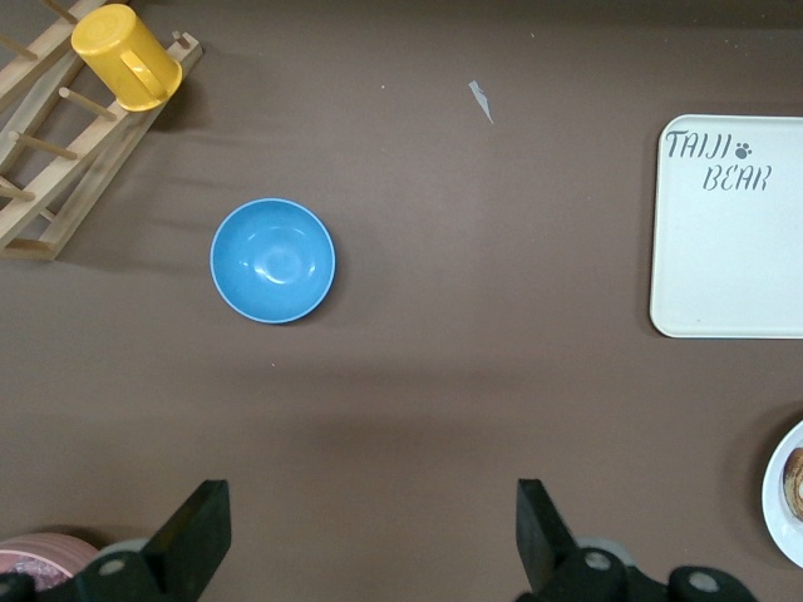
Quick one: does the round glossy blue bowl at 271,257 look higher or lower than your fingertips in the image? higher
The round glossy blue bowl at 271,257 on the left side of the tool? yes
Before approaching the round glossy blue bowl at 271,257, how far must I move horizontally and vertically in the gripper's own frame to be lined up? left 0.145 m and up 0.083 m
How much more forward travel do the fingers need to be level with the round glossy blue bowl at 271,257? approximately 0.406 m
